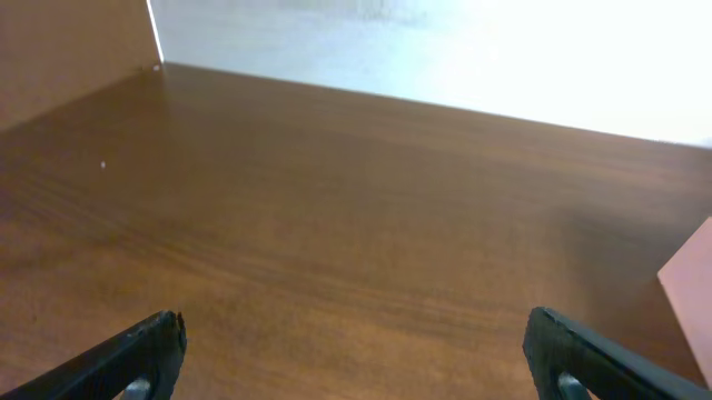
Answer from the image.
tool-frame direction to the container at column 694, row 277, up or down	Down.
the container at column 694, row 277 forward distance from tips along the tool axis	157 millimeters.
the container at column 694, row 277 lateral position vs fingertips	Right: 266 millimeters.
